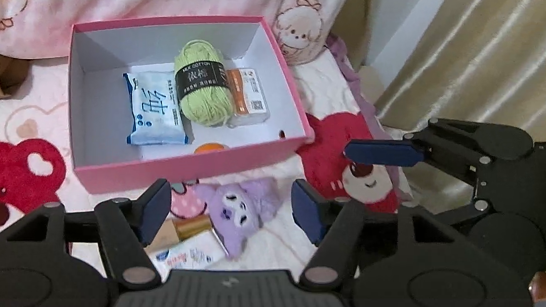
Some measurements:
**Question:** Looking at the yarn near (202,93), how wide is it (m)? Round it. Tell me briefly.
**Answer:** Best guess: 0.07 m.

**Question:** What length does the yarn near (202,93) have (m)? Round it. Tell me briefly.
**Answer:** Somewhere around 0.13 m.

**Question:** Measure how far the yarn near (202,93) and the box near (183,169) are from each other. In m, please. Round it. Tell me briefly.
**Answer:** It's about 0.11 m.

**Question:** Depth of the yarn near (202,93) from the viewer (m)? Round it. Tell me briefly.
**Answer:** The yarn near (202,93) sits about 0.41 m away.

